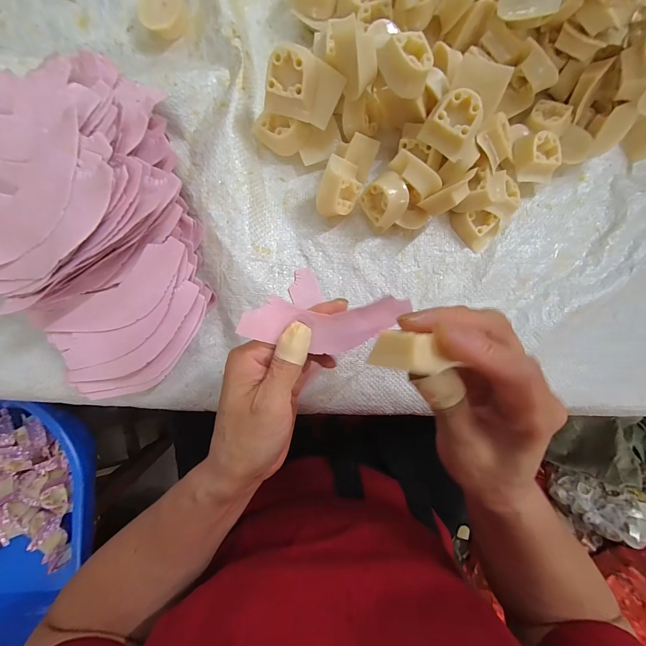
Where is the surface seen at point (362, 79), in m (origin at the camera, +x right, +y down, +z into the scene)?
(0.028, -0.176, 0.216)

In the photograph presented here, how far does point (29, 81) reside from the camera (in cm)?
20.1

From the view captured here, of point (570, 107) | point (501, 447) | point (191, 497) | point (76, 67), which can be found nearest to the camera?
point (501, 447)

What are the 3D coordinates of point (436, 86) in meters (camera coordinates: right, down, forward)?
(0.092, -0.190, 0.241)

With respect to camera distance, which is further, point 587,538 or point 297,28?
point 587,538

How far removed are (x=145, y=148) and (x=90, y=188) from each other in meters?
0.067

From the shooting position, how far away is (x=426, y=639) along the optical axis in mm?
180

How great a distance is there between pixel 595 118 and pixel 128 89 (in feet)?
1.357

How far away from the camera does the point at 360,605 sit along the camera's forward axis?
0.641ft

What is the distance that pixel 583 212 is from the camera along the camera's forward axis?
302mm

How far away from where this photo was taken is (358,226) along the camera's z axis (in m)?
0.277

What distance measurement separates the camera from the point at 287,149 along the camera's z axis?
0.262 meters

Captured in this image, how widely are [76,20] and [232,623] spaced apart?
1.574 feet

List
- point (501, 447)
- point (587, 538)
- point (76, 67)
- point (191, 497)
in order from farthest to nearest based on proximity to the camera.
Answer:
point (587, 538), point (76, 67), point (191, 497), point (501, 447)

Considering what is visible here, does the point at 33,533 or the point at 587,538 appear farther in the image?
the point at 587,538

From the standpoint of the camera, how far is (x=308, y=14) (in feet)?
0.886

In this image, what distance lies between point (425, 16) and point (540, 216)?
211mm

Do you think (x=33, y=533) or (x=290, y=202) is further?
(x=33, y=533)

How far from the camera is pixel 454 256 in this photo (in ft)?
0.944

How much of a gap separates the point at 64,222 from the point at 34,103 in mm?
86

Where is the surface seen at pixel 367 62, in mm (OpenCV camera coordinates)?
(31, -184, 211)

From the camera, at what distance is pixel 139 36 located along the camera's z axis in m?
0.271

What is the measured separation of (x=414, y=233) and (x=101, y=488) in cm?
86.3
